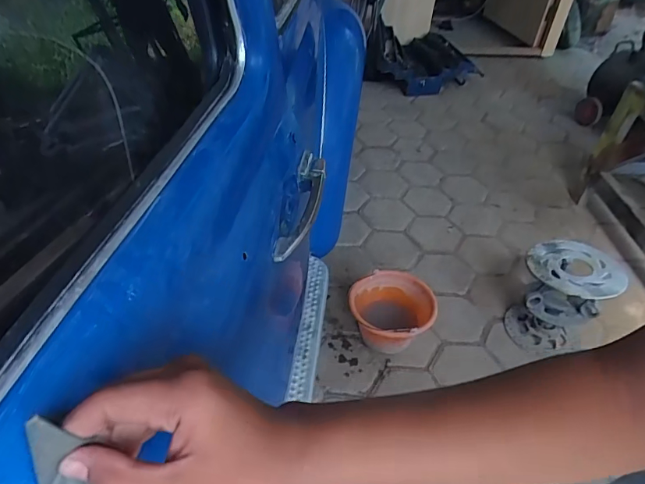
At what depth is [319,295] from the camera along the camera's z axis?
1.150 m

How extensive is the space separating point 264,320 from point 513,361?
0.756 meters

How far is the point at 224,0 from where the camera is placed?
0.466 meters

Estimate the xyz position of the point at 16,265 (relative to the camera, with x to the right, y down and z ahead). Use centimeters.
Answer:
(-118.9, 8.9, 163.6)

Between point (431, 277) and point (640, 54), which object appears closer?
point (431, 277)

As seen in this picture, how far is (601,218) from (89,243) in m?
1.939

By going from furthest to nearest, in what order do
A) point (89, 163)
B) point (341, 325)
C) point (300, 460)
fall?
point (89, 163) > point (341, 325) > point (300, 460)

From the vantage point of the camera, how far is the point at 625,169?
1804mm

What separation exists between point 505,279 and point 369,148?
83.1 cm

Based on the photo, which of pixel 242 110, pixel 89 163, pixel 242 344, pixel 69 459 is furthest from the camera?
pixel 89 163

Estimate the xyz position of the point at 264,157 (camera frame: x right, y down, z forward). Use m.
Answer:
(-0.066, -0.095, 0.489)

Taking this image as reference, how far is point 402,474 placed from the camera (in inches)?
10.54

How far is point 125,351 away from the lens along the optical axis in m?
0.263

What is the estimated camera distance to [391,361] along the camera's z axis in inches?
51.20

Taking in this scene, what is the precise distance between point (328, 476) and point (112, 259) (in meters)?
0.187

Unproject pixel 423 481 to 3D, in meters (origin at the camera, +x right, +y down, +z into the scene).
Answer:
(0.061, 0.146, 0.275)

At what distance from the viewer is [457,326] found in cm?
140.4

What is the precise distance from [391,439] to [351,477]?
3.3cm

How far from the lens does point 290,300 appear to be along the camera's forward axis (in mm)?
1177

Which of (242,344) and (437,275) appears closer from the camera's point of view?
(242,344)

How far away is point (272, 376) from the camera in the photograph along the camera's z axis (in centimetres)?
117.0

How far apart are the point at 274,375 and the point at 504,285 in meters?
0.863
